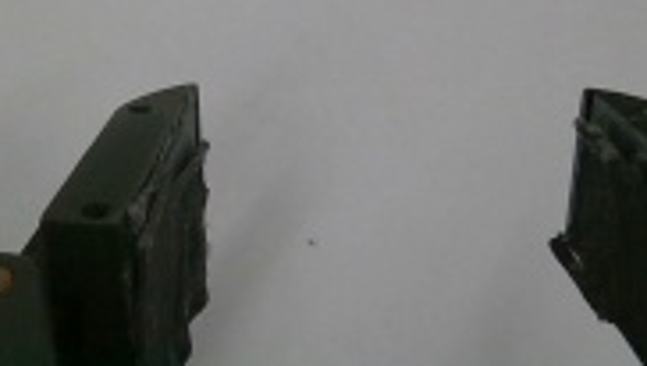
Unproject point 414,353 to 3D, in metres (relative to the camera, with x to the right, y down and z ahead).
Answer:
(0.018, 0.033, 0.154)

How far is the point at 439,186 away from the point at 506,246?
0.064ft

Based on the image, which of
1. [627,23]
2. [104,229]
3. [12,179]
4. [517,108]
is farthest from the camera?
[627,23]

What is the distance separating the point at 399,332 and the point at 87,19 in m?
0.091

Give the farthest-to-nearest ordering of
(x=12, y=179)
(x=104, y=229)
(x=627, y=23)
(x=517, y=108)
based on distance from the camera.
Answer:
(x=627, y=23) > (x=517, y=108) > (x=12, y=179) > (x=104, y=229)

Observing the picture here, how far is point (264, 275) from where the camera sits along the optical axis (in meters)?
0.151

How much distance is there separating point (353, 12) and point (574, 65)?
0.061 m

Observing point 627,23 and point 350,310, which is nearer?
point 350,310

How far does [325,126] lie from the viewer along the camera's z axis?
0.552 feet

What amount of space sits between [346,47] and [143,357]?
11.4 cm

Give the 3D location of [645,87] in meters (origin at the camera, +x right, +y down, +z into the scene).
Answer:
(0.085, -0.026, 0.204)

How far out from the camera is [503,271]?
168 millimetres

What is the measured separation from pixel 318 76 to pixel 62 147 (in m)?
0.058

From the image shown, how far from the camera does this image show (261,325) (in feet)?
0.480

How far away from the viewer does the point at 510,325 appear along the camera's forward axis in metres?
0.163

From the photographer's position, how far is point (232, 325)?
0.145m

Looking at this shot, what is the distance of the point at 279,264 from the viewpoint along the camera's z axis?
152 mm

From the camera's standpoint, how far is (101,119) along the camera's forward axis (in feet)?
0.500

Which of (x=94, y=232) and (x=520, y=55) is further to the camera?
(x=520, y=55)

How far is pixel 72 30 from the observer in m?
0.158

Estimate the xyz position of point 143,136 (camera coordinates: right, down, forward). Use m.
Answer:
(-0.021, -0.005, 0.090)

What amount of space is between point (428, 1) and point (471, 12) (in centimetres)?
1.2
